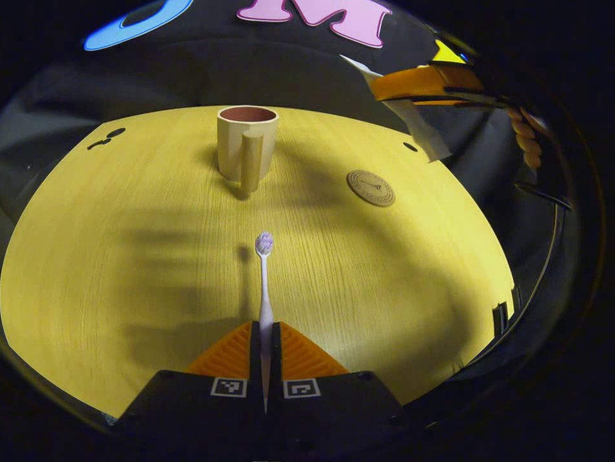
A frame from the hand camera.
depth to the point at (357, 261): 23.6 centimetres.
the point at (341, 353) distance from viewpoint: 16.4 centimetres.
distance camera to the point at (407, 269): 25.2 centimetres.
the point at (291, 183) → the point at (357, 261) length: 15.3 centimetres.
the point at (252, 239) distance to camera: 21.6 centimetres.
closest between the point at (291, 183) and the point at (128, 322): The point at (128, 322).
